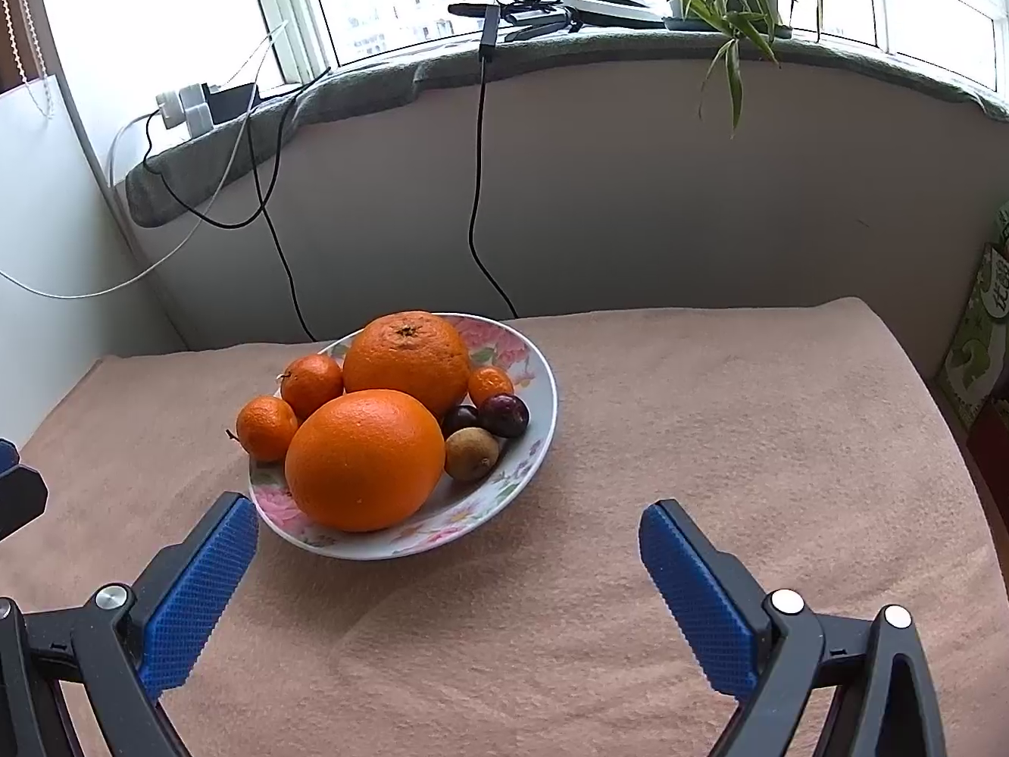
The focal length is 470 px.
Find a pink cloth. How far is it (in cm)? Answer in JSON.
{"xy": [503, 695], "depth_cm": 15.2}
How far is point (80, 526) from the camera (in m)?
0.28
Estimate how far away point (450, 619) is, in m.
0.19
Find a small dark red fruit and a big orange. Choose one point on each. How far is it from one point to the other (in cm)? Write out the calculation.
Small dark red fruit: at (503, 414), depth ≈ 22.4 cm
Big orange: at (364, 462), depth ≈ 18.7 cm
Gap in the image plane ≈ 6.3 cm
Depth gap = 22.4 − 18.7 = 3.7 cm
Distance = √(gap in the image plane² + depth gap²) = √(6.3² + 3.7²) = 7.3 cm
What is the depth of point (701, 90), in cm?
31.0
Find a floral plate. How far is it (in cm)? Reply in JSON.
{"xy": [452, 510], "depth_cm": 21.1}
